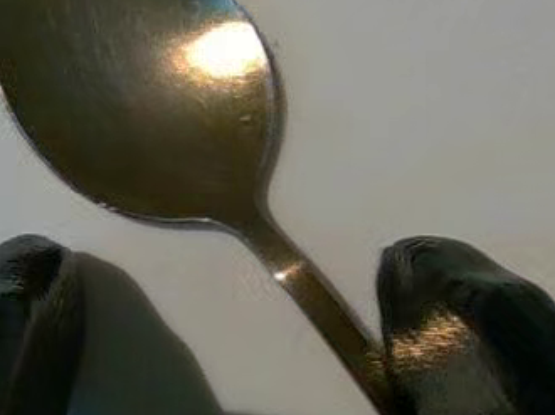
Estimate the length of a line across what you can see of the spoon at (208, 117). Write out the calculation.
True size ≈ 3.8 cm
Opposite edges: (115, 211), (272, 54)
Size in the image = sqrt((272 - 115)^2 + (211 - 54)^2) = 222 px
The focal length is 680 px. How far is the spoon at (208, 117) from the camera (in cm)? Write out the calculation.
Depth = focal length * true size / size in the image = 680 * 3.8 / 222 = 11.6 cm
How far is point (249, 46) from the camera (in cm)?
11.6
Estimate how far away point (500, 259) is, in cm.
9.8
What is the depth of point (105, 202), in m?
0.108
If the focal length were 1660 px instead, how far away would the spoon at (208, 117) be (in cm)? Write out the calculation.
Depth = focal length * true size / size in the image = 1660 * 3.8 / 222 = 28.4 cm
